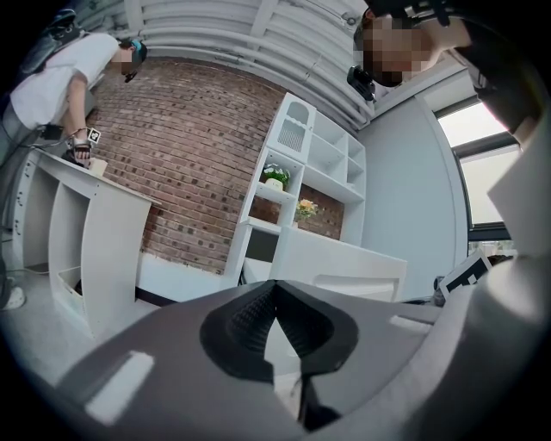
The estimated depth of point <219, 199> from the camera is 92.3 cm.
Point <284, 129> sits 80.6 cm from the camera.
Point <219, 124> is at a depth of 93.9 cm.
Along the camera's viewing axis, point <177, 148> is 80.8 cm out.
